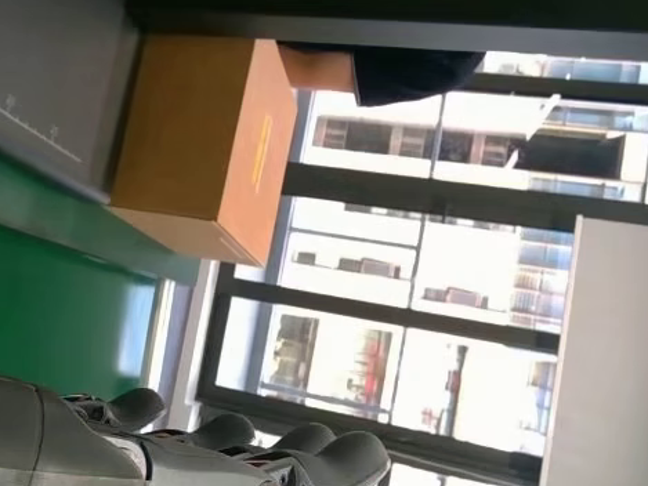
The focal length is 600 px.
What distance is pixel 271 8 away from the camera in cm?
41.9

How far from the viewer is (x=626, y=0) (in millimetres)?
388

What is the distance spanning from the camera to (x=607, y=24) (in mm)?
391

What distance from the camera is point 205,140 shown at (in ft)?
1.580

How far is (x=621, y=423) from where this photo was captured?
1.793 metres

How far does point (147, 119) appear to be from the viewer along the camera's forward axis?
1.562ft

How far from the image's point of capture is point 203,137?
48.2cm
